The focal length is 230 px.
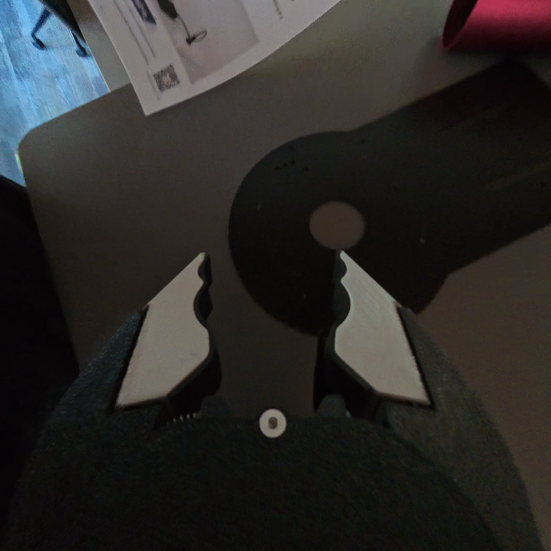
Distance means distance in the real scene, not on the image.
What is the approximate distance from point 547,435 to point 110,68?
104.8cm

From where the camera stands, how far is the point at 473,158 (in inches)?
6.84

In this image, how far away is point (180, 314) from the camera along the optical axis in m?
0.086

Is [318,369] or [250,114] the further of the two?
[250,114]

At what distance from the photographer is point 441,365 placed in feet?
0.223

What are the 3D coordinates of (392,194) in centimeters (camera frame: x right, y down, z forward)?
(8.6, -6.0, 17.0)

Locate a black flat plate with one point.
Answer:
[387, 184]

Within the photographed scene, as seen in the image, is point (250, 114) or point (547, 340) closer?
point (547, 340)

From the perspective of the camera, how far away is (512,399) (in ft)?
0.445

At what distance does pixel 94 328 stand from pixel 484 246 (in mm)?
274

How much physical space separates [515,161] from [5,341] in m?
0.357

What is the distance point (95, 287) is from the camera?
16.7cm

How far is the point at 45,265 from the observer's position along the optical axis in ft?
0.568

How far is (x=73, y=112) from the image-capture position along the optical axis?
20.8 cm

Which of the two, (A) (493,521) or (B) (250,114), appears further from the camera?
(B) (250,114)

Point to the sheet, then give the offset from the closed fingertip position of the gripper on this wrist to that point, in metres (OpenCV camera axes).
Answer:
(190,44), offset (-0.073, -0.187, 0.050)

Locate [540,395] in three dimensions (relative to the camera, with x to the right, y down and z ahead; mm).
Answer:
(155, 70, 135)

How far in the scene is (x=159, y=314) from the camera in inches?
3.41

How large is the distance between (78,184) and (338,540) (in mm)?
257
